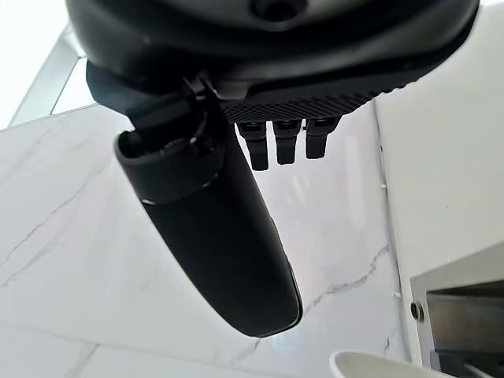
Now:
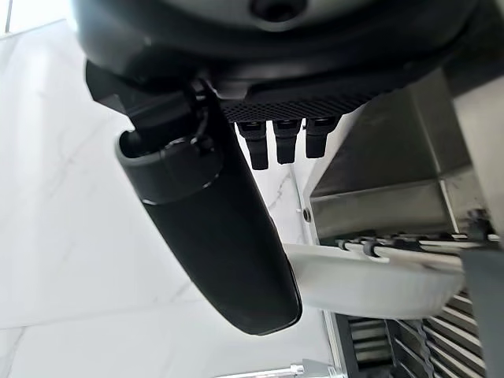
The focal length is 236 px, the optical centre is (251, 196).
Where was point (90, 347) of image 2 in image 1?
out of view
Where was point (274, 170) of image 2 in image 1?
[377, 241]
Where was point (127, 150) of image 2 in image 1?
on the gripper
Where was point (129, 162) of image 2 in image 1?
on the gripper
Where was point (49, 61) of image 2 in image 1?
hidden
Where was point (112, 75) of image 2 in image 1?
on the gripper
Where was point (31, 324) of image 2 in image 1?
[105, 347]
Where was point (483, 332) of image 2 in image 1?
out of view
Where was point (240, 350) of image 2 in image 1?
out of view
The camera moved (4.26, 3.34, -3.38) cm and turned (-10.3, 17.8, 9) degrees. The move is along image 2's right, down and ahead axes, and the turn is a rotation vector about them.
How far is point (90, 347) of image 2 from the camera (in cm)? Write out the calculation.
Match in image 1: out of view, so can't triangulate
Estimated depth ≈ 50.4 cm
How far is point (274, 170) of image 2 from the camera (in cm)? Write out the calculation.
Match in image 1: (377, 241)
Lens distortion: small
With the camera's turn undone = (377, 241) rotated by (10.3, -17.8, -9) degrees = (295, 183)
Shift in x = 295 - 274 = 21 px
Pixels from centre = 295 - 251 = 44 px
Depth = (focal length · move right - pixels from centre · move ahead) / shift = (236 · 4.26 - 44 · (-3.38)) / 21 = (1005.36 - (-148.72)) / 21 = 1154.08 / 21 = 55.0 cm
